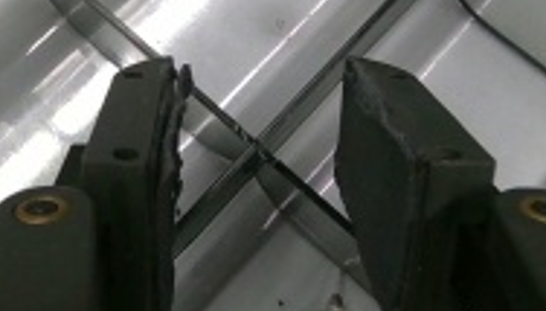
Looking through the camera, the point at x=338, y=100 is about 5.1 inches away.
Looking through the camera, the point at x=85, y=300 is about 1.9 inches away.
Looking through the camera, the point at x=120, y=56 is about 4.7 inches away.
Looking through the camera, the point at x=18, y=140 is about 4.9 inches away.
